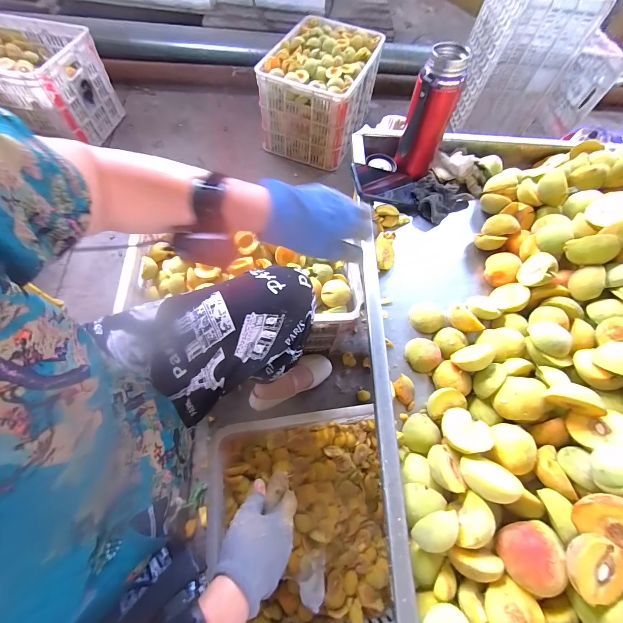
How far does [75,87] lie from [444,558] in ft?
5.621

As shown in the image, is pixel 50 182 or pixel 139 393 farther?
pixel 139 393

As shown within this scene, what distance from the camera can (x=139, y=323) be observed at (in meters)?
0.420

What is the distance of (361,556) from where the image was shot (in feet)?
1.831

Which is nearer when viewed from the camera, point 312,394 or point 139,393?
point 139,393

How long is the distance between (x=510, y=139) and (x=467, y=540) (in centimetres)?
75.4

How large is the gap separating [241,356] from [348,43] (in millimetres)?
1182

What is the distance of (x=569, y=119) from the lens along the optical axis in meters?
1.326

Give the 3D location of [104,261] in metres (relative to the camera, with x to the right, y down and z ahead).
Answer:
(-0.688, -0.165, 0.991)

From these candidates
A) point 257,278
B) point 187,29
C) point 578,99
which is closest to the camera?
point 257,278

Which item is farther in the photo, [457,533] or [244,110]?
[244,110]

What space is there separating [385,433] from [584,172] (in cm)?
62.8

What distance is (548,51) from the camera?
3.371 feet

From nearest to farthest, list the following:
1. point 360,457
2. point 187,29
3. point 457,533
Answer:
point 457,533
point 360,457
point 187,29

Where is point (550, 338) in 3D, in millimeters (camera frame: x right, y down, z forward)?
(333, 37, 416)

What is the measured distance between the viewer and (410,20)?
1720 millimetres

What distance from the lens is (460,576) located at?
13.29 inches

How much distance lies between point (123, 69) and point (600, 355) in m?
2.018

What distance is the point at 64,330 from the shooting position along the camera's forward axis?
207mm

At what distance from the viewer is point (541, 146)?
652 millimetres

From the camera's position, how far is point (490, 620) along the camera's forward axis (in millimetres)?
304

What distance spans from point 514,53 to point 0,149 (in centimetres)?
147.0

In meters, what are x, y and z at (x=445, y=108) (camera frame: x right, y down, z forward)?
(0.231, -0.350, 0.514)
